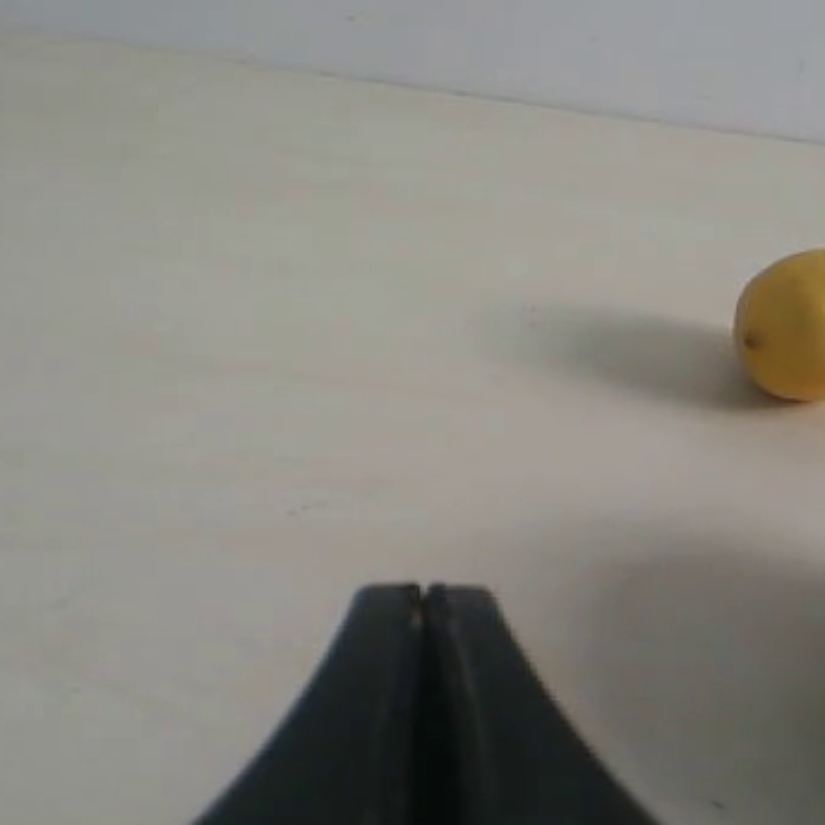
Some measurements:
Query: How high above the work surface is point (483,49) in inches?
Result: Its height is 1 inch.
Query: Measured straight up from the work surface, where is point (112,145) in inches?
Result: Its height is 0 inches.
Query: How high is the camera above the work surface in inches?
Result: It's 11 inches up.
